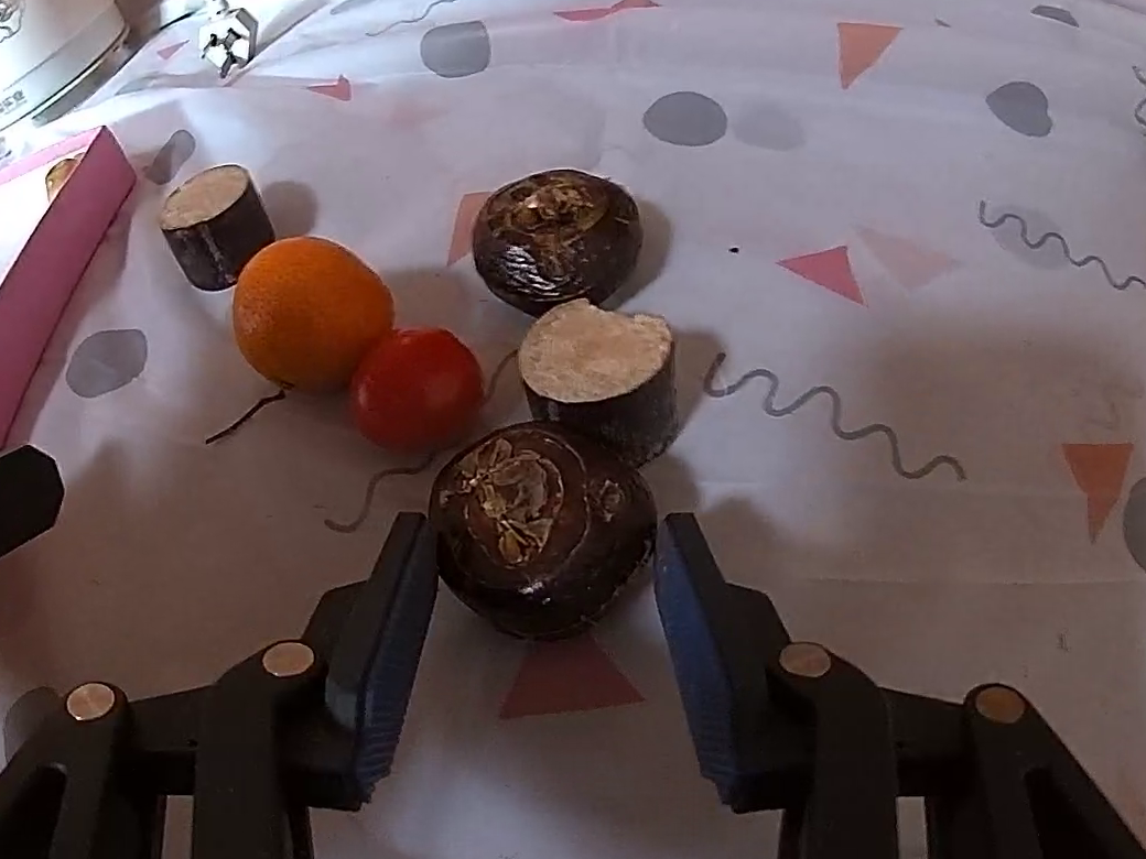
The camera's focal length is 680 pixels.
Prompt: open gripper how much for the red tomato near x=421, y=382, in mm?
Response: 30 mm

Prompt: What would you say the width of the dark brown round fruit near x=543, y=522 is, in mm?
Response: 40 mm

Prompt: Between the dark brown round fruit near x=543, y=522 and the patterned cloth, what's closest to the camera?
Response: the dark brown round fruit

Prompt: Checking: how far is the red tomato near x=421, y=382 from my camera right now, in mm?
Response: 147 mm

